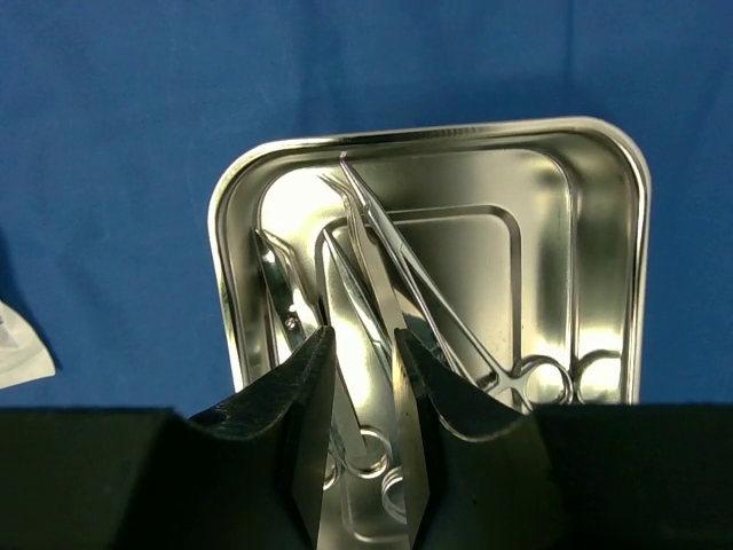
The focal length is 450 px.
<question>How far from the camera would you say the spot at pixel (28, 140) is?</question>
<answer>18.9 centimetres</answer>
